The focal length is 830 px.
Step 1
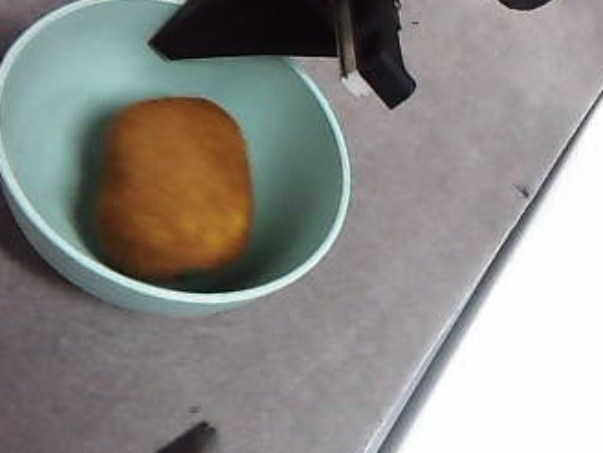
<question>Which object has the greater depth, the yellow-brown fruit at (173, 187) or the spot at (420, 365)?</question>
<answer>The spot at (420, 365)</answer>
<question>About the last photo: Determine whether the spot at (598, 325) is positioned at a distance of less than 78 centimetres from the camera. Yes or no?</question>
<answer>Yes</answer>
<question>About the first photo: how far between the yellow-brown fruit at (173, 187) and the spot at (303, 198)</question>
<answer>5.1 centimetres</answer>
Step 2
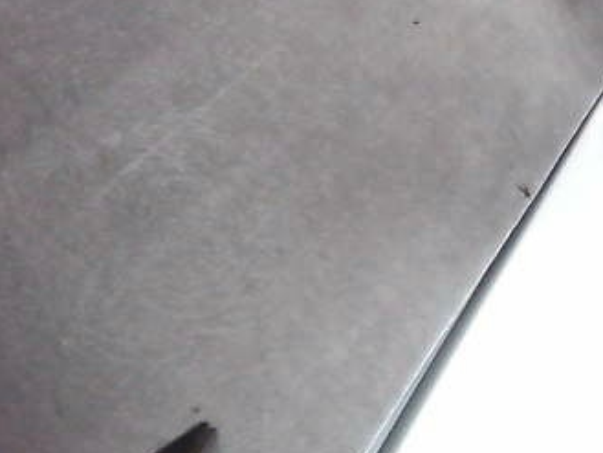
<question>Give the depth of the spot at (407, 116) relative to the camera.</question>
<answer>41.2 centimetres</answer>
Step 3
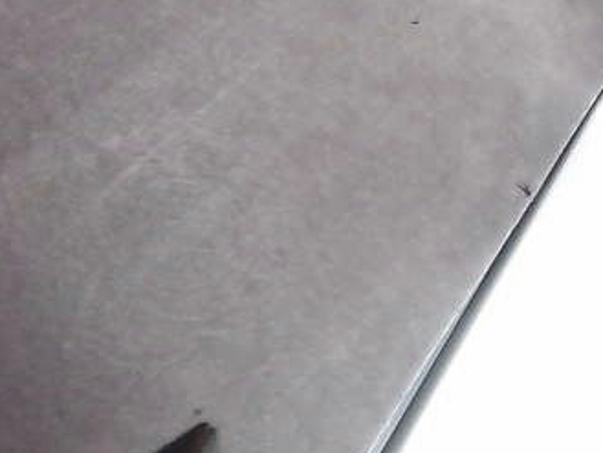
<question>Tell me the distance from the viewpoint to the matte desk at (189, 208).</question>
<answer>34.6 centimetres</answer>
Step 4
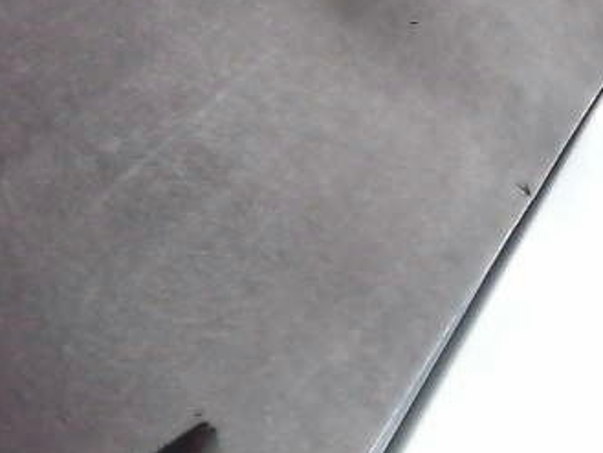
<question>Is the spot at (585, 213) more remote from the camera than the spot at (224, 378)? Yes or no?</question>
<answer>Yes</answer>
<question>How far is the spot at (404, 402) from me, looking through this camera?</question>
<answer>35.0 centimetres</answer>
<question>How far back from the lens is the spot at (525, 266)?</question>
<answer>40.1 centimetres</answer>
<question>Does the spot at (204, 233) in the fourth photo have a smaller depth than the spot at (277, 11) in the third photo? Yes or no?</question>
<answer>Yes</answer>
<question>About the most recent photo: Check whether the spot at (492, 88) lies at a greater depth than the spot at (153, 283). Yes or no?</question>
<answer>Yes</answer>
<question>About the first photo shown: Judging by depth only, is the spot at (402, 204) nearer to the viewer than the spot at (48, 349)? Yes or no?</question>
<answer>No</answer>
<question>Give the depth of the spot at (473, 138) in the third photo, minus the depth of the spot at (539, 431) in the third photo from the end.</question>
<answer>5.7 centimetres</answer>
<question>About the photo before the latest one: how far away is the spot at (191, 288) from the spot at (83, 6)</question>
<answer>12.9 centimetres</answer>
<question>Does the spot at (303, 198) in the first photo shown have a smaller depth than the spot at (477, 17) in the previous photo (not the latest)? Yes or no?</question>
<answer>Yes</answer>
